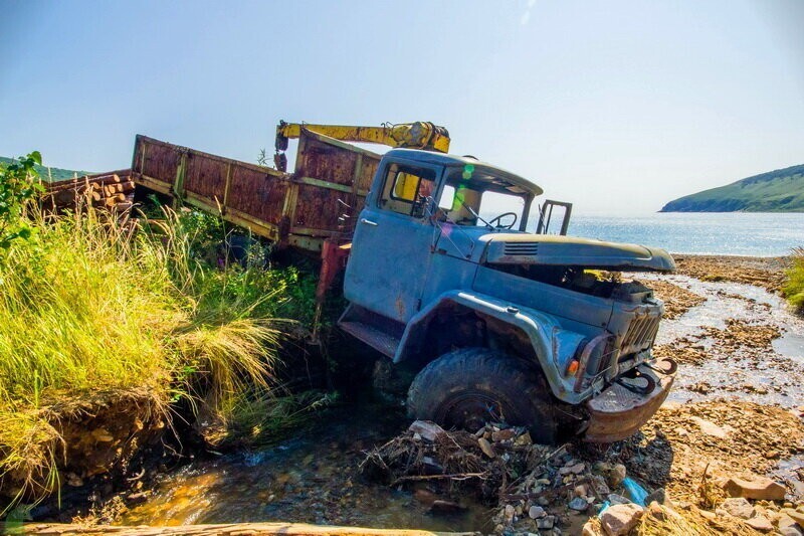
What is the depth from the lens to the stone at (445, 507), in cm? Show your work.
Edges: (430, 506), (465, 508)
True span across the view ≈ 22.3 cm
Span in the image = √((465 - 430)² + (508 - 506)²) = 35 px
Focal length ≈ 420 px
Depth = focal length × true span / span in the image = 420 × 22.3 / 35 = 267.6 cm
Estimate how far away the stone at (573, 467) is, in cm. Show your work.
Edges: (558, 469), (586, 467)
True span across the view ≈ 17.0 cm
Span in the image = √((586 - 558)² + (469 - 467)²) = 28 px
Depth = focal length × true span / span in the image = 420 × 17.0 / 28 = 255.0 cm
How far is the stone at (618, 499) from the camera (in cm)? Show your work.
Edges: (607, 499), (628, 499)
True span across the view ≈ 12.2 cm
Span in the image = 628 - 607 = 21 px
Depth = focal length × true span / span in the image = 420 × 12.2 / 21 = 244.0 cm
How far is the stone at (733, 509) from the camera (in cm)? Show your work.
Edges: (720, 504), (755, 513)
True span across the view ≈ 22.7 cm
Span in the image = √((755 - 720)² + (513 - 504)²) = 36 px
Depth = focal length × true span / span in the image = 420 × 22.7 / 36 = 264.8 cm
